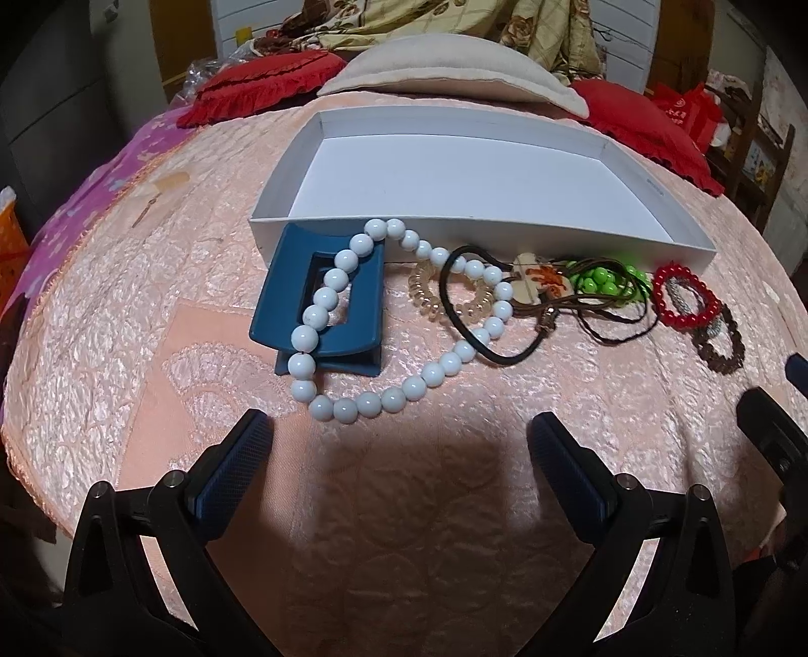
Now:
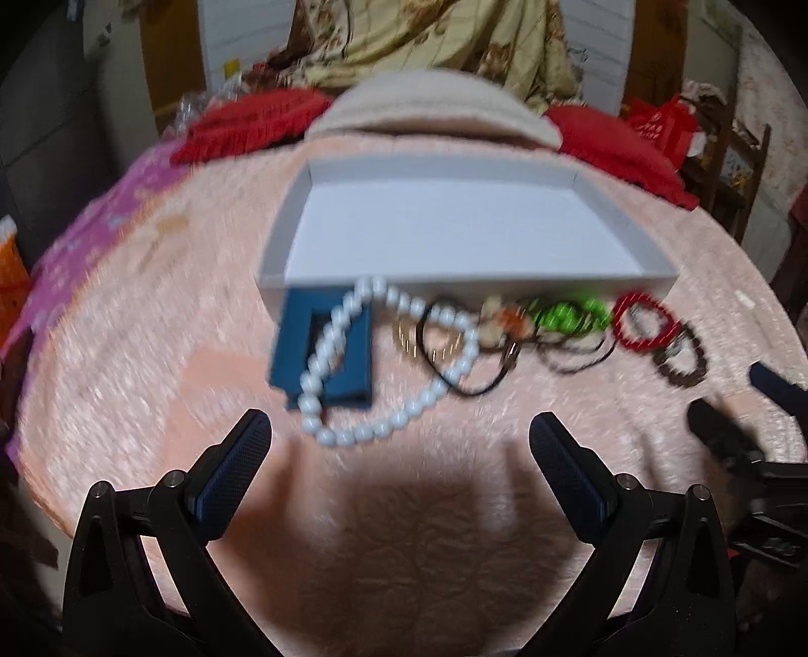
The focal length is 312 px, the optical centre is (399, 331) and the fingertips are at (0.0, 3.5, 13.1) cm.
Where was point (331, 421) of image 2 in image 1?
[329, 387]
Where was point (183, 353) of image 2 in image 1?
[167, 308]
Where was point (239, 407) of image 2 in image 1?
[222, 373]
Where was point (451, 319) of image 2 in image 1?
[479, 272]
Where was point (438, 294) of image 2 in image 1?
[463, 245]
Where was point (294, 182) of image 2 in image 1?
[302, 128]
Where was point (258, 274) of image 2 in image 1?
[256, 217]
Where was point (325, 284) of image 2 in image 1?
[331, 222]
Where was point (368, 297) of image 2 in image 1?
[381, 234]
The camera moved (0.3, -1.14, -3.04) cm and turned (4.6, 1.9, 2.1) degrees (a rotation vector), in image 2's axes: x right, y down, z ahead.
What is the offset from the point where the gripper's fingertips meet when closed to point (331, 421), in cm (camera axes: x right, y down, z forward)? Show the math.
Match in image 1: (329, 387)
Lens distortion: too large to triangulate
Depth ≈ 15.0 cm
Right of the camera ≈ -3.4 cm
Down from the camera ≈ 4.5 cm
From the fingertips = (right, down, depth) - fingertips = (-3.4, 4.5, 15.0) - (0.0, 3.5, 13.1) = (-3.4, 1.0, 1.9) cm
Between the fingers? no
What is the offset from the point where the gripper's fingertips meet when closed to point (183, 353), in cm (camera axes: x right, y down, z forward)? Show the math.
Match in image 1: (167, 308)
Lens distortion: too large to triangulate
Depth ≈ 17.3 cm
Right of the camera ≈ -14.6 cm
Down from the camera ≈ 1.5 cm
From the fingertips = (right, down, depth) - fingertips = (-14.6, 1.5, 17.3) - (0.0, 3.5, 13.1) = (-14.6, -2.0, 4.2) cm
Between the fingers? no
